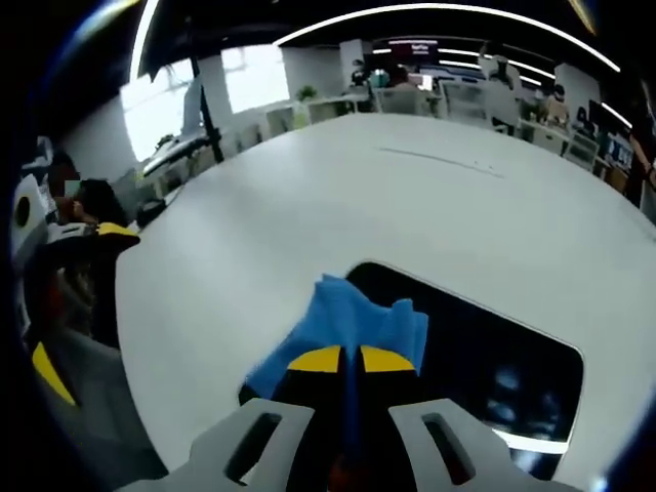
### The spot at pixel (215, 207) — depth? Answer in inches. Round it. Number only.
13

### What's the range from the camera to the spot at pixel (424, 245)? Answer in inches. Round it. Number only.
8

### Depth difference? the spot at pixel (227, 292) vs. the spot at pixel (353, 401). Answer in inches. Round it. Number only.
4

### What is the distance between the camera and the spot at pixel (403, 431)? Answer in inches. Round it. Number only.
2

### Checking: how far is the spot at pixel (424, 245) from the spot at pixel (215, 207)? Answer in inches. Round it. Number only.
13

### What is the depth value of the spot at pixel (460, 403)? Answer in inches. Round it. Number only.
4

